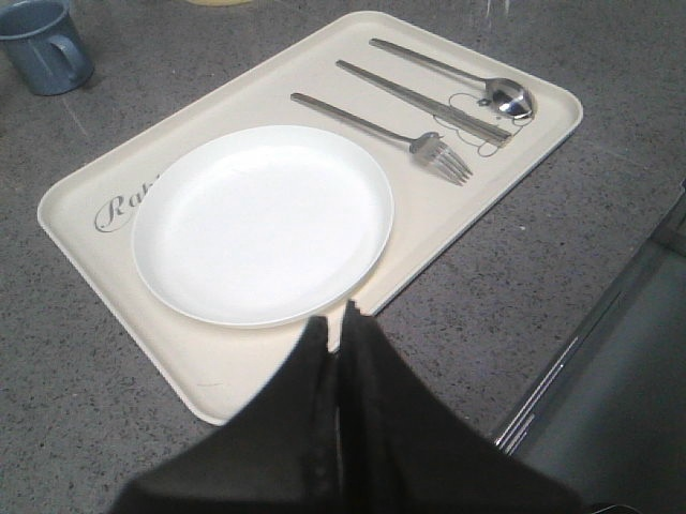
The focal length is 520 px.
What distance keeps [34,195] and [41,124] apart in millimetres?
97

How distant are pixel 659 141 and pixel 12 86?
60.1 cm

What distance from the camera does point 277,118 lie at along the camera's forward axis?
1.526 ft

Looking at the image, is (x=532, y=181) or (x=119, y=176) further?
(x=119, y=176)

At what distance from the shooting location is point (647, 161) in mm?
395

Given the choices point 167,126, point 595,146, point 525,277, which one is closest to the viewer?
point 525,277

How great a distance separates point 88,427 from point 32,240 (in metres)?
0.169

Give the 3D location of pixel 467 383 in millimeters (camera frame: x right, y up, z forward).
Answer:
(71, -86, 301)

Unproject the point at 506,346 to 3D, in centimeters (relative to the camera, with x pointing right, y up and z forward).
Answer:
(9.7, -6.7, 31.4)

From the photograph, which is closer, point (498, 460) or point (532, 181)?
point (498, 460)

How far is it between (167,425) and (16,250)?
0.653ft

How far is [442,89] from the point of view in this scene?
1.540ft

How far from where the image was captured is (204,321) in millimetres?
328

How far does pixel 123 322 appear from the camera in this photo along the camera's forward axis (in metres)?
0.331

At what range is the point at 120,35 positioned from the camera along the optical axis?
586 millimetres

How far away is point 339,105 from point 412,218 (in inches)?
5.84

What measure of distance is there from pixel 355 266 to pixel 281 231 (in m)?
0.064

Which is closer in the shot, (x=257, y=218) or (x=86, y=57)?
(x=257, y=218)

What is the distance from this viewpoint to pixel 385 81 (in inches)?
19.01

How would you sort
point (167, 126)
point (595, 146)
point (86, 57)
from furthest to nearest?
point (86, 57), point (167, 126), point (595, 146)

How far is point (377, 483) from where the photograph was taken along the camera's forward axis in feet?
0.224

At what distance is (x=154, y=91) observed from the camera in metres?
0.511

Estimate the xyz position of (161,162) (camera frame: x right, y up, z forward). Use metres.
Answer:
(-0.153, 0.060, 0.442)
